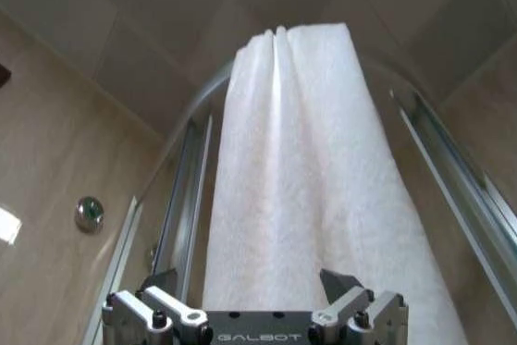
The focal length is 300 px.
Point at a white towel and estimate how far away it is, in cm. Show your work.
Pixel: (312, 197)
Opposite edges: (205, 277), (410, 199)
Apparent size = sqrt((410 - 205)^2 + (277 - 199)^2) = 219 px
True size ≈ 25.5 cm
Depth = focal length * true size / apparent size = 300 * 25.5 / 219 = 34.9 cm
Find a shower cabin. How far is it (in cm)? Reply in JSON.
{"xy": [474, 229], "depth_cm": 55.4}
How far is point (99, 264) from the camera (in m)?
0.929
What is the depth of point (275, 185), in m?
0.401
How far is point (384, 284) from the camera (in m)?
0.311
